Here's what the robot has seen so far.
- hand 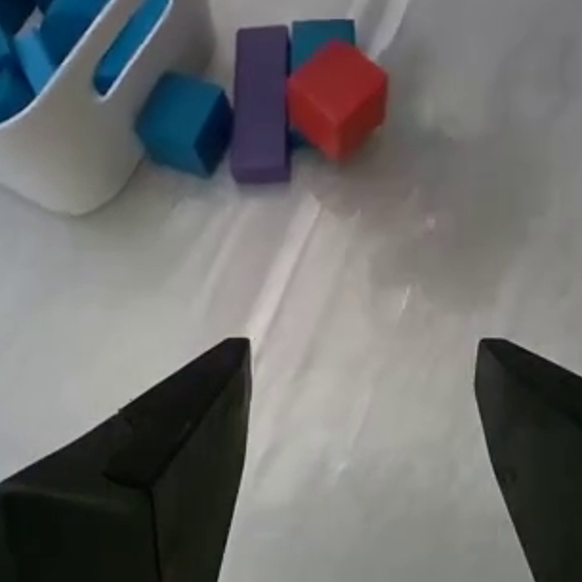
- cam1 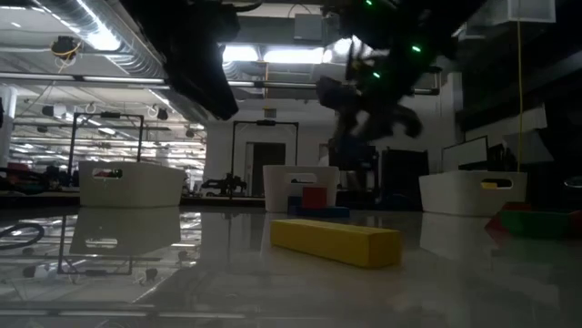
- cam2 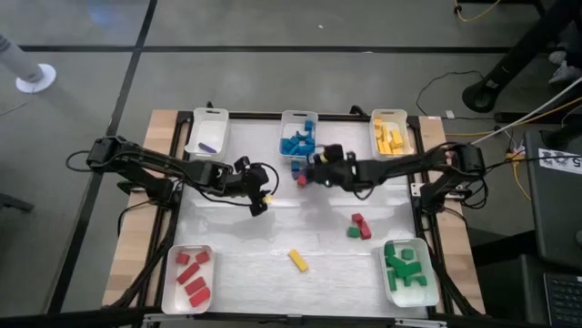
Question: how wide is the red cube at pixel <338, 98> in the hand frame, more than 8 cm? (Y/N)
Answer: N

